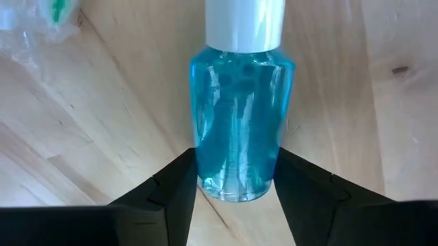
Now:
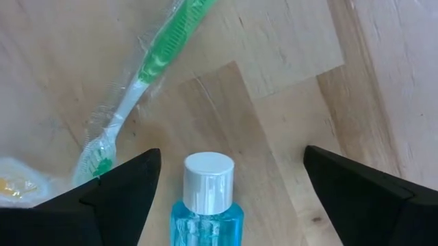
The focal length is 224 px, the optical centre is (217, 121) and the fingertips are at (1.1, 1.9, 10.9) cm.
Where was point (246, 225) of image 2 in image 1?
[294, 83]
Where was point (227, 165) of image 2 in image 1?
out of view
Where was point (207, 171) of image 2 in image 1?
out of view
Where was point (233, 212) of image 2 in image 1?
[282, 57]
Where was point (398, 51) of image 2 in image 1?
out of view
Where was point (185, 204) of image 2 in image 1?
[211, 45]
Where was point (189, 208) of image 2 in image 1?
[217, 48]
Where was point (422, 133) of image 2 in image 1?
out of view
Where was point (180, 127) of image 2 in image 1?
out of view
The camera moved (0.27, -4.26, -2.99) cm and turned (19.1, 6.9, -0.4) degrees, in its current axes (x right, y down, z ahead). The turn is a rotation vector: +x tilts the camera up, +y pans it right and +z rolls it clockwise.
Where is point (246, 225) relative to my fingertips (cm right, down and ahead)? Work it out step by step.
Same point in image 1: (294, 83)
Lens distortion: small
With the camera's turn undone = (294, 83) rotated by (-19.1, -6.9, 0.4) degrees = (265, 159)
Shift in y = 159 - 225 = -66 px
Pixels from centre = 159 - 121 = 38 px
Depth = (focal length · move down - pixels from centre · move ahead) / shift = (224 · (-4.26) - 38 · (-2.99)) / (-66) = (-954.24 - (-113.62)) / (-66) = -840.62 / (-66) = 12.7 cm
Right of the camera = (x - centre x) · depth / focal length = (246 - 217) · 12.7 / 224 = 1.6 cm
Down from the camera = (y - centre y) · depth / focal length = (225 - 121) · 12.7 / 224 = 5.9 cm
Offset = (right, down, depth) - fingertips = (1.6, 5.9, 12.7) - (1.1, 1.9, 10.9) = (0.5, 4.0, 1.8) cm
Is that point where the fingertips would close? no
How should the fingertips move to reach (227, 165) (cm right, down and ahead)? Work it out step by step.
Same point in image 1: out of view, so can't triangulate
Depth ≈ 10.2 cm
Right of the camera = (x - centre x) · depth / focal length = (227 - 217) · 10.2 / 224 = 0.5 cm
Down from the camera = (y - centre y) · depth / focal length = (165 - 121) · 10.2 / 224 = 2.0 cm
Offset = (right, down, depth) - fingertips = (0.5, 2.0, 10.2) - (1.1, 1.9, 10.9) = (-0.6, 0.1, -0.7) cm
Is that point where the fingertips would close? yes
